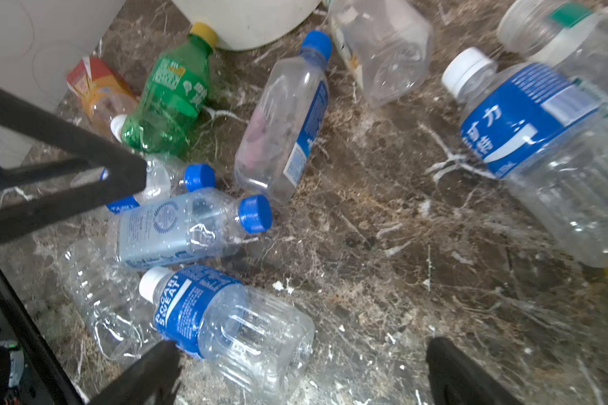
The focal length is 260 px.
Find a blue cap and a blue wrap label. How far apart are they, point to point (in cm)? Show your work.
Blue cap: at (255, 212), depth ≈ 22.1 cm
Blue wrap label: at (537, 104), depth ≈ 15.7 cm
Difference in the image plane ≈ 19.4 cm
Depth difference = 22.1 − 15.7 = 6.4 cm
Straight-line distance = √(difference in the image plane² + depth difference²) = √(19.4² + 6.4²) = 20.4 cm
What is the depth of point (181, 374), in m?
0.253
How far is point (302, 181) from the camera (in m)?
0.264
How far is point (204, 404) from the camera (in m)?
0.239
